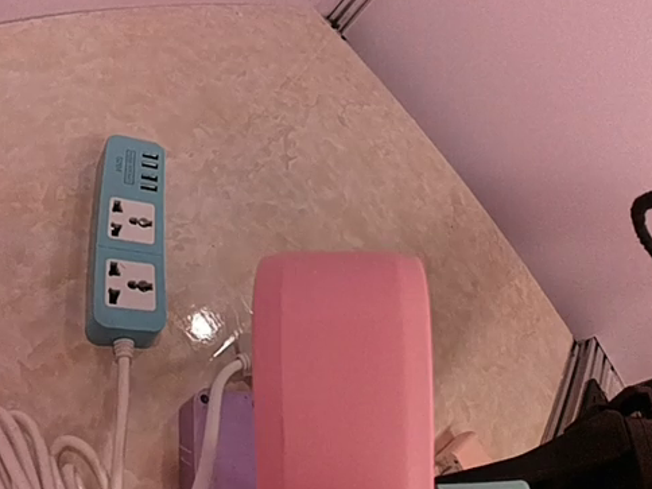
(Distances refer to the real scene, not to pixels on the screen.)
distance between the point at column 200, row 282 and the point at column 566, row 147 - 602 millimetres
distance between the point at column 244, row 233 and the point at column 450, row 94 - 518 millimetres
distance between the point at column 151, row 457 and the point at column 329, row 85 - 518 millimetres
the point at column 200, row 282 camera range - 356 millimetres
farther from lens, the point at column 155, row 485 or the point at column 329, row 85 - The point at column 329, row 85
